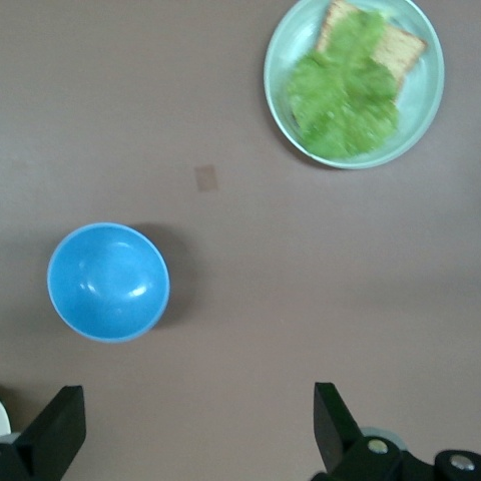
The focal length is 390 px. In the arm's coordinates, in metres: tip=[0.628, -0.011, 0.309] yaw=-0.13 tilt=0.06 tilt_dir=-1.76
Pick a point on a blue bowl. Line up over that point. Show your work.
Blue bowl: at (107, 276)
Going straight down, the gripper lands at: (218, 255)
Offset right in the picture ≈ -0.134 m
Offset up in the picture ≈ -0.021 m
Picture right, in the arm's axes = (cos(yaw), sin(yaw)) = (cos(-0.13), sin(-0.13)) = (0.992, -0.130)
Picture up, in the arm's axes = (-sin(yaw), cos(yaw)) = (0.130, 0.992)
Move = offset right × picture right + offset up × picture up = -0.134 × (0.992, -0.130) + (-0.021) × (0.130, 0.992) = (-0.136, -0.003) m
Goal = tip + move = (0.628, -0.011) + (-0.136, -0.003) = (0.492, -0.014) m
Length of the move = √((-0.136)² + (-0.003)²) = 0.136 m
Lined up to begin with (within 0.02 m)? 0.136 ≥ 0.02, so no
